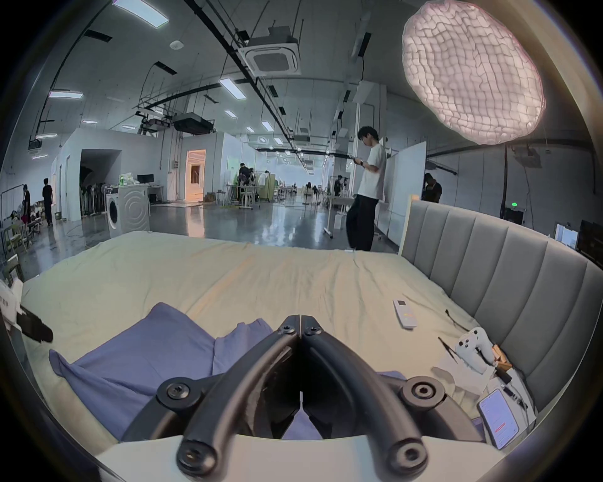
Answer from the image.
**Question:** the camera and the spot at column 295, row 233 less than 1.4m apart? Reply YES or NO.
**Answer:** NO

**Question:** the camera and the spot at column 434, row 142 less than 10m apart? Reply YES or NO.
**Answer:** YES

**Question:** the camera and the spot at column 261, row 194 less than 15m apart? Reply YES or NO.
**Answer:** YES

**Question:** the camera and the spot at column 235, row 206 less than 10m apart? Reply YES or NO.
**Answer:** YES

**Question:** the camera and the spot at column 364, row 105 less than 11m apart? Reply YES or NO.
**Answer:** YES

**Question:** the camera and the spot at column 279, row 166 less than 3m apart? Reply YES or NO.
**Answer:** NO

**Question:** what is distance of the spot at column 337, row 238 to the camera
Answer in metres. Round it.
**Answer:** Approximately 3.2m

